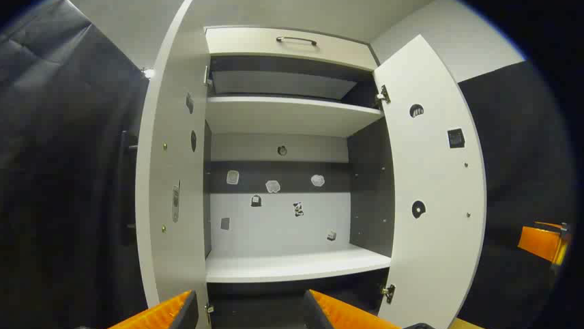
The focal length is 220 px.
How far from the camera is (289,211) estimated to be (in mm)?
669

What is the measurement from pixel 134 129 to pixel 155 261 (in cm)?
97.2

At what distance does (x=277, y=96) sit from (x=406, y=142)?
1.470 ft

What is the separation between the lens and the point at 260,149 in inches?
27.15

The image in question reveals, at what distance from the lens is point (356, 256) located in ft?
1.727

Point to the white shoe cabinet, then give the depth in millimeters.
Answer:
(297,265), 464 millimeters

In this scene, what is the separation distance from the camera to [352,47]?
543 mm

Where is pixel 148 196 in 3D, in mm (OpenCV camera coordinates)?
(-117, 27, 149)

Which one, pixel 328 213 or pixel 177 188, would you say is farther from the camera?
pixel 328 213

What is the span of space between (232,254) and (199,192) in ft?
1.007

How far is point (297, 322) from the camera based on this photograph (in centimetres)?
44.3

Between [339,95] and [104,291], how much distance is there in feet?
3.768

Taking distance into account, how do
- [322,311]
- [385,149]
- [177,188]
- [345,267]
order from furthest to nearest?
[385,149]
[345,267]
[177,188]
[322,311]

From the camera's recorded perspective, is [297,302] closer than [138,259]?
Yes

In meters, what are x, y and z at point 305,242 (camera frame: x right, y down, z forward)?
(0.053, 0.281, 0.660)

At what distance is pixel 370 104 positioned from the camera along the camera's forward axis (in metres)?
0.578

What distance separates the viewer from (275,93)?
0.694 metres

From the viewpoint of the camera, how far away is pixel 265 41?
0.478 m
